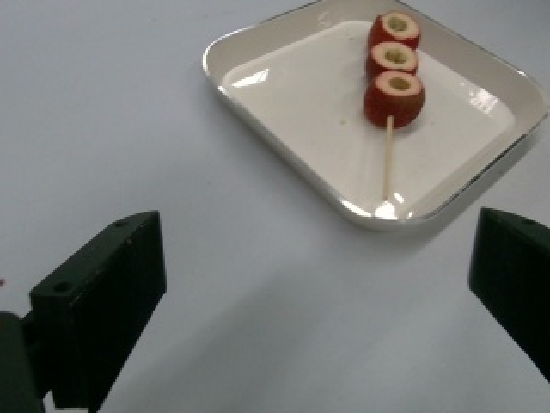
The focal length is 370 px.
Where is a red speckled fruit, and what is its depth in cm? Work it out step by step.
Position in the image: (396, 90)
Edge pixels: (365, 99), (423, 99)
Span in the image = 423 − 365 = 58 px
Physical span ≈ 2.9 cm
Depth = focal length × physical span / span in the image = 370 × 2.9 / 58 = 18.5 cm
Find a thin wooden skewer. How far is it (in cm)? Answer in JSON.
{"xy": [391, 117], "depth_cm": 19.3}
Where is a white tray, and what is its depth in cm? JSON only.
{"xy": [284, 66], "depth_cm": 22.6}
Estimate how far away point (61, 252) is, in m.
0.151
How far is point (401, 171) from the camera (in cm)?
18.6
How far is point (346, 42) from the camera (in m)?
0.246
